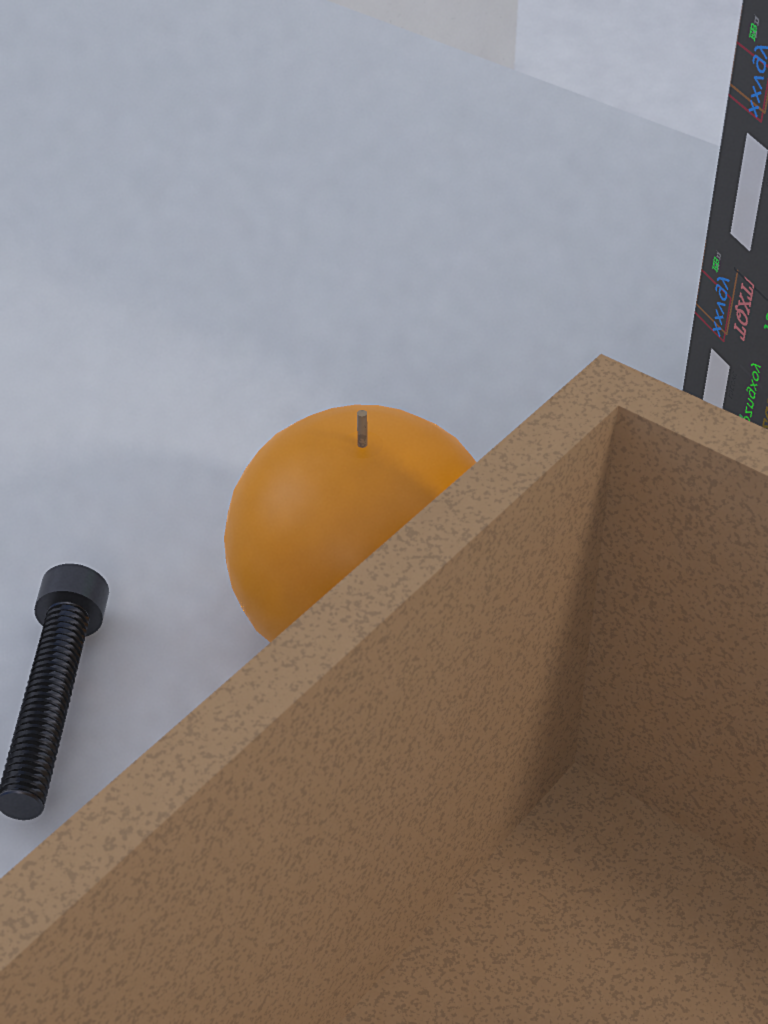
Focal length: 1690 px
(1) Estimate the camera's range to the bolt near x=50, y=684. (Unit: cm) Just the number.
Solution: 43.3
(2) Give me the depth of pixel x=626, y=637. (Unit: cm) Just the number.
Solution: 38.9
(3) Pixel x=673, y=79 is it farther from camera than pixel x=559, y=552?
Solution: yes
(4) How far is pixel x=698, y=401 from where the picture was taken, in cm? Just the number.
Solution: 35.0
(5) What's the depth of pixel x=357, y=310 in this frame, in cm? Just the number.
Solution: 57.5
(6) which of pixel x=479, y=451 and pixel x=42, y=730 does the camera see from farther away
Solution: pixel x=479, y=451
